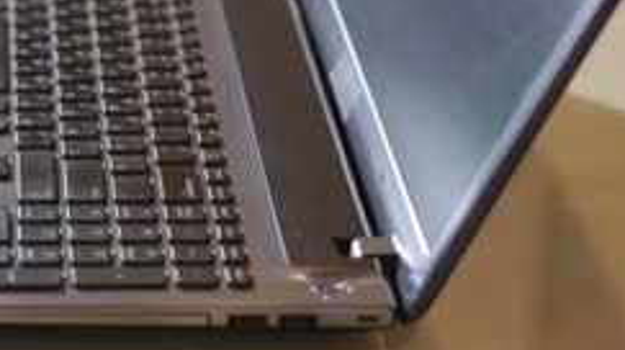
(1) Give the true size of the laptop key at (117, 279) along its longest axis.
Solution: approximately 1.4 inches
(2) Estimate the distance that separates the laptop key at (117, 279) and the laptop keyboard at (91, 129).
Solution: approximately 4.9 inches
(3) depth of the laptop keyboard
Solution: approximately 46.6 inches
